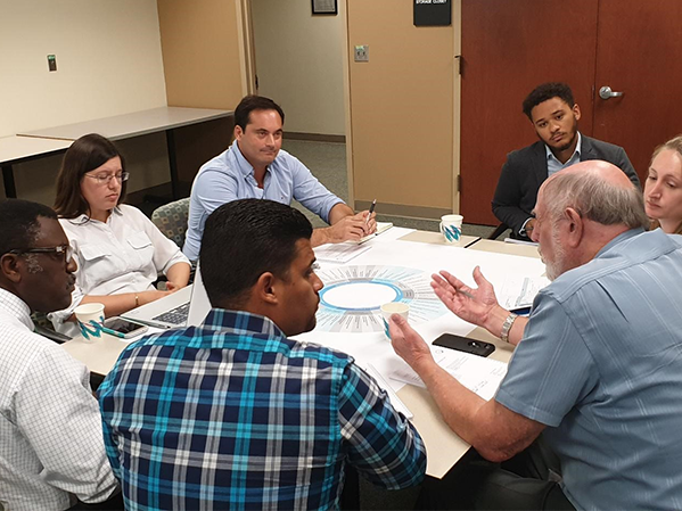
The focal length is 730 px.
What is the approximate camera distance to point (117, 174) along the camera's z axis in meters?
2.62

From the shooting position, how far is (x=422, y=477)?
1.36m

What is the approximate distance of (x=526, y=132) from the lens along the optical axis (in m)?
4.88

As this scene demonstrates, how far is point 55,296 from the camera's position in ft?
5.67

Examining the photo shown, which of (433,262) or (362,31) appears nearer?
(433,262)

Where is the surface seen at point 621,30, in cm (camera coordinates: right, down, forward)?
(171, -138, 445)

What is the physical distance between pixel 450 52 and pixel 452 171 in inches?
32.3

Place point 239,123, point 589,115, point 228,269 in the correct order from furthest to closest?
point 589,115 → point 239,123 → point 228,269

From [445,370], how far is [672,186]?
3.65 ft

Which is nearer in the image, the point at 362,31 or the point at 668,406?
the point at 668,406

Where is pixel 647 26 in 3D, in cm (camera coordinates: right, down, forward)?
(184, -137, 437)

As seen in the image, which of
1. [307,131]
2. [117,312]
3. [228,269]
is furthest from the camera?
[307,131]

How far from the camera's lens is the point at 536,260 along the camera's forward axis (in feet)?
8.30

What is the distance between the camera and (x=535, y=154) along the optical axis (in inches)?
130

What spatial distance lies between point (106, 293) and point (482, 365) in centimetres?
142

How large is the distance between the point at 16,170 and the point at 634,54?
4.30 metres

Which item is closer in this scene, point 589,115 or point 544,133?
point 544,133

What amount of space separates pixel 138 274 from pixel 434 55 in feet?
10.2

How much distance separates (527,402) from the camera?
1.38m

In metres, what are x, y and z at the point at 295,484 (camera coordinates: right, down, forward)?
(-0.07, 0.36, 1.14)

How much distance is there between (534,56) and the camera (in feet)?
15.5

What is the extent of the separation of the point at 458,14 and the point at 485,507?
3.96 m

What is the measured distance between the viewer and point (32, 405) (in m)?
1.41
